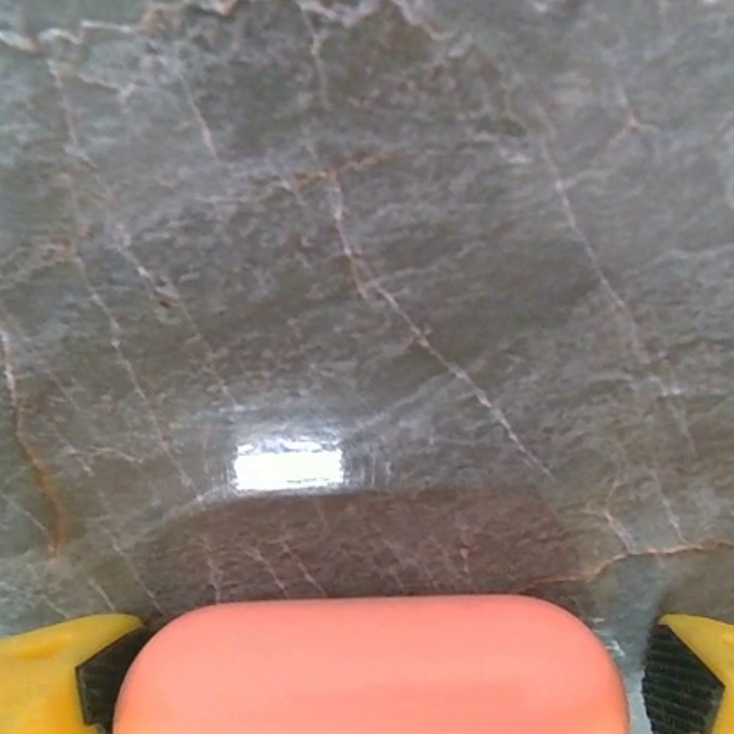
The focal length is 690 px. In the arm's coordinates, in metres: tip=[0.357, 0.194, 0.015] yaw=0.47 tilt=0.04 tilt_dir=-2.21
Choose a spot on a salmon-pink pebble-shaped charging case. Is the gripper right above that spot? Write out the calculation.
Salmon-pink pebble-shaped charging case: pixel (469, 704)
Where the gripper would land: (395, 645)
Offset right in the picture ~ 0.008 m
Offset up in the picture ~ 0.011 m (measured in the arm's xy plane; from this camera angle, the point appears below the landing spot)
Picture right, in the arm's axes = (cos(yaw), sin(yaw)) = (cos(0.47), sin(0.47)) = (0.892, 0.453)
Picture up, in the arm's axes = (-sin(yaw), cos(yaw)) = (-0.453, 0.892)
Move = offset right * picture right + offset up * picture up = 0.008 * (0.892, 0.453) + 0.011 * (-0.453, 0.892) = (0.002, 0.013) m
Target = tip + move = (0.357, 0.194) + (0.002, 0.013) = (0.359, 0.207) m
Length of the move = sqrt(0.002**2 + 0.013**2) = 0.013 m
Lined up (within 0.02 m)? 0.013 < 0.02, so yes
